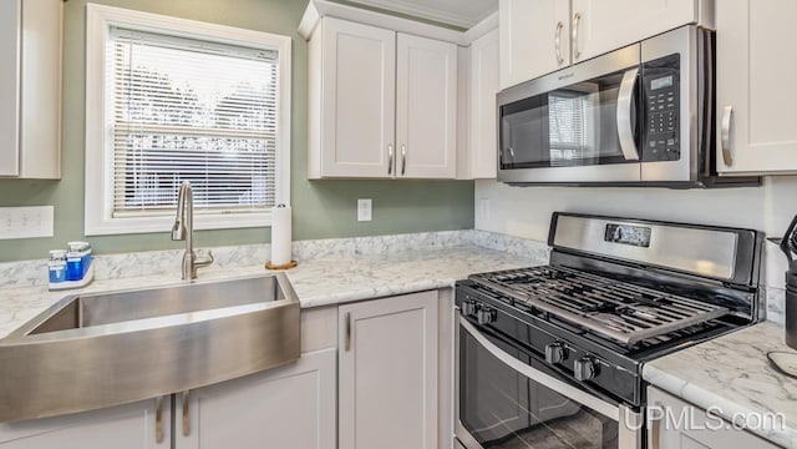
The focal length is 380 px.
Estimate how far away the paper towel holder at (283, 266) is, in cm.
181.5
